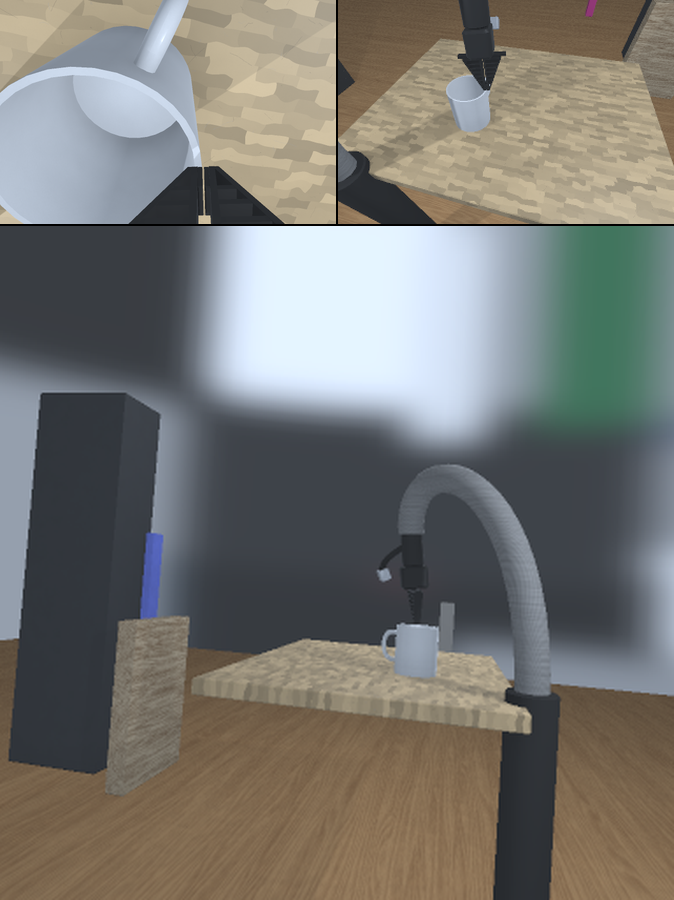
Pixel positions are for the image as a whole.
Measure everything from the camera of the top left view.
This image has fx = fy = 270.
Tell me the gap between the fingertips and the mug seen at (94, 131).
12.1 cm
